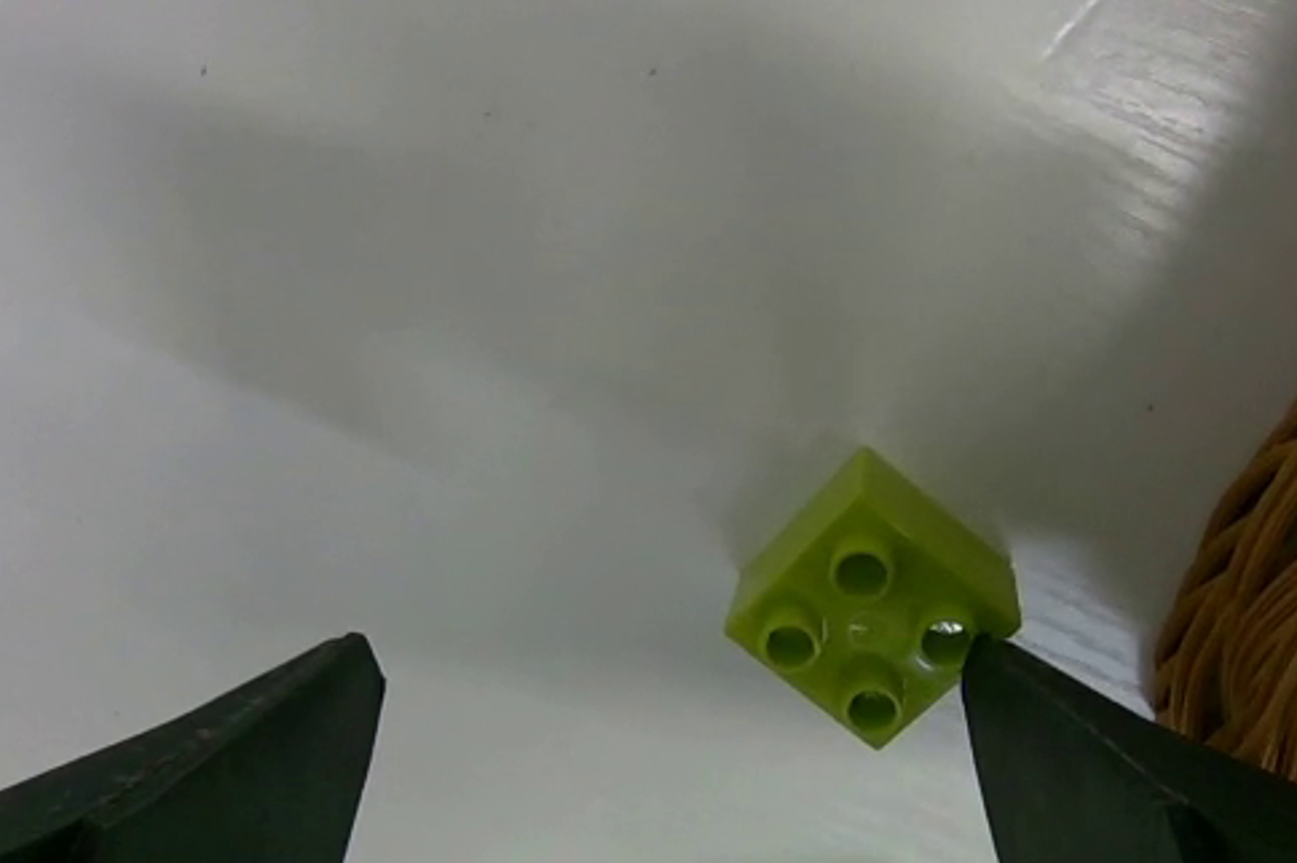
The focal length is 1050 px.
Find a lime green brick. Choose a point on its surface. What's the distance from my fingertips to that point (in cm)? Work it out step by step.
Where the fingertips would meet: pixel (667, 662), depth ≈ 14.9 cm
Lime green brick: pixel (874, 590), depth ≈ 15.0 cm
Ahead = object depth − fingertip depth = 15.0 − 14.9 = 0.1 cm
Right of the fingertips ≈ 3.0 cm
Down from the fingertips ≈ -1.0 cm
Distance = √(ahead² + right² + down²) = √(0.1² + 3.0² + (-1.0)²) = 3.2 cm
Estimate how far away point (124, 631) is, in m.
0.203
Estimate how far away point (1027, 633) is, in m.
0.169
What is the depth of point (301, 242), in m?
0.163
